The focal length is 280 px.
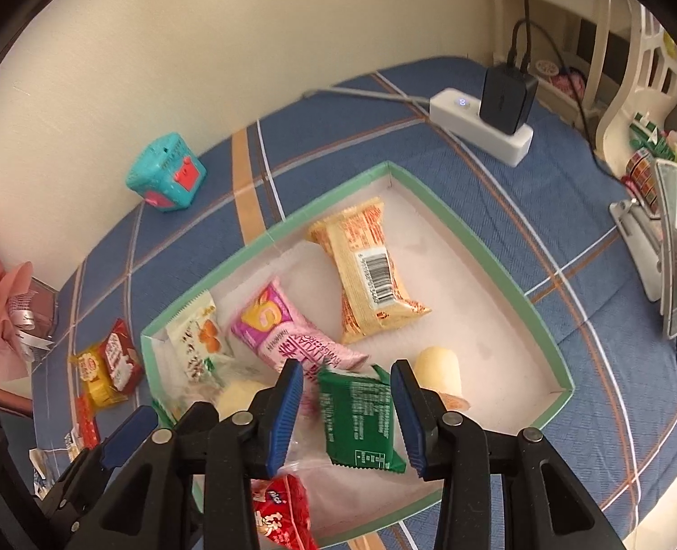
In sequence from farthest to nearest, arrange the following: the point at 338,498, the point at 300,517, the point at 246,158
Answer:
the point at 246,158, the point at 338,498, the point at 300,517

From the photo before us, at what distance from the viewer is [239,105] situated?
34.5 cm

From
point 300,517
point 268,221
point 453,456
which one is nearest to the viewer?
point 453,456

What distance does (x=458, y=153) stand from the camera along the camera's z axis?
252 millimetres

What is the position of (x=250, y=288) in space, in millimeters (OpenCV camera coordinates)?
(-81, 12, 244)

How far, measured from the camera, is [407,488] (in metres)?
0.15

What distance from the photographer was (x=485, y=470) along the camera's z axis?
0.05m

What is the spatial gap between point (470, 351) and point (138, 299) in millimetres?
368

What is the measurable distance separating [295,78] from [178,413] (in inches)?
17.67

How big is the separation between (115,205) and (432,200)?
510 millimetres

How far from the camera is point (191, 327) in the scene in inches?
8.79

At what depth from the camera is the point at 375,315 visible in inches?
6.80

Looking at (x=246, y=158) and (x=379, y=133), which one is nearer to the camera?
(x=379, y=133)

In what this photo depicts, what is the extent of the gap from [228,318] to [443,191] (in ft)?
0.75

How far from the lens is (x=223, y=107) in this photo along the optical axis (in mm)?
337

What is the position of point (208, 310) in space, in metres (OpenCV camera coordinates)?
(-0.118, 0.031, 0.231)

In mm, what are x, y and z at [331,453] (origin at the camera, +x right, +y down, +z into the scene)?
(-5, 111, 146)

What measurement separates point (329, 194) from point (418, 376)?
158mm

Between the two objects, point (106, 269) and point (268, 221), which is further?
point (106, 269)

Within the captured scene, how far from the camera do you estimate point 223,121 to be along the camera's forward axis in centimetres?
35.6

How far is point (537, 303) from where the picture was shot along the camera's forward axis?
6.91 inches

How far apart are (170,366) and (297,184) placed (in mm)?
230

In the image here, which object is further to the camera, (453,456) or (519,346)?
(519,346)
